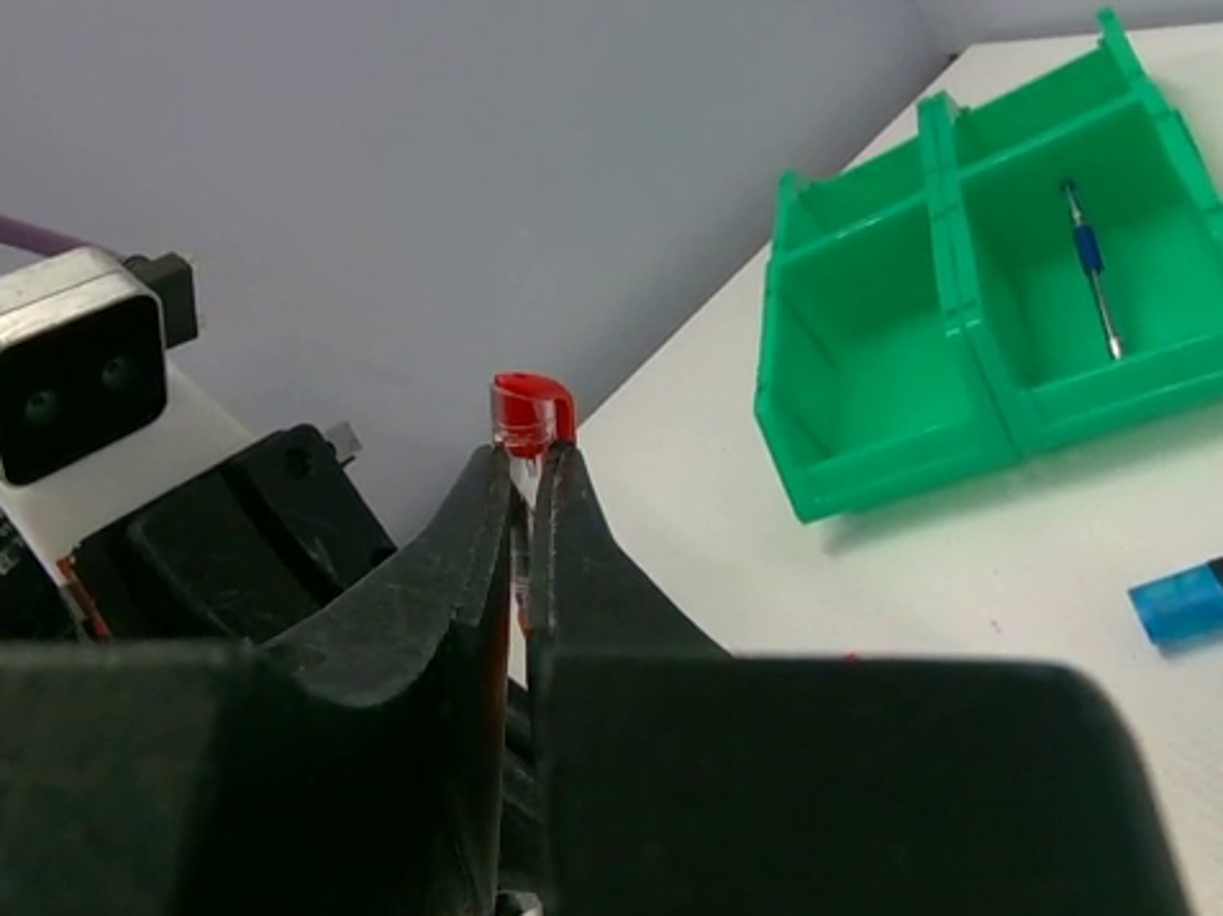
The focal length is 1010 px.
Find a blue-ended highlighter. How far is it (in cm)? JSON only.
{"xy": [1188, 606], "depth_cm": 38.8}
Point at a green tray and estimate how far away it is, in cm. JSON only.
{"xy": [947, 237], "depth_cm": 55.3}
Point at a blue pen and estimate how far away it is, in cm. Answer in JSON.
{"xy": [1085, 237], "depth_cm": 54.1}
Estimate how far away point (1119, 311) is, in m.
0.538
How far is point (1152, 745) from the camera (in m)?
0.373
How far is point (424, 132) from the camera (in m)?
0.786
